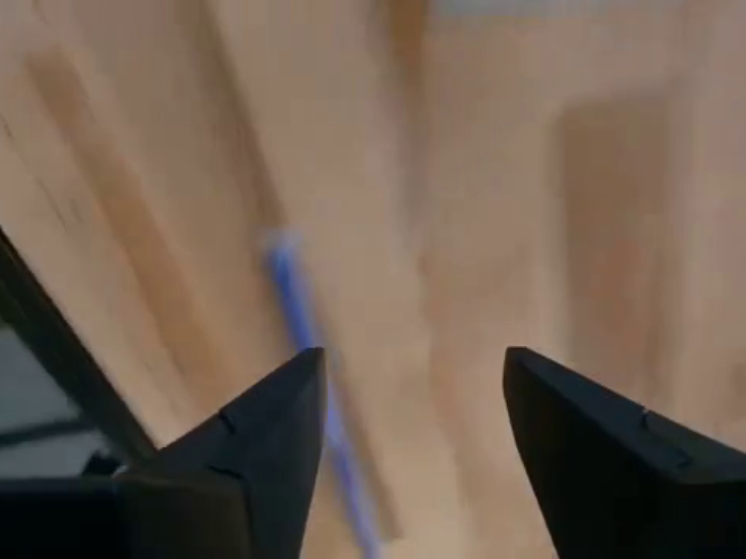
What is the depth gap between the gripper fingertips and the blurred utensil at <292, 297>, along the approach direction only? Approx. 7.1 cm.
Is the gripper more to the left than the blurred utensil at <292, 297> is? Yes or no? no
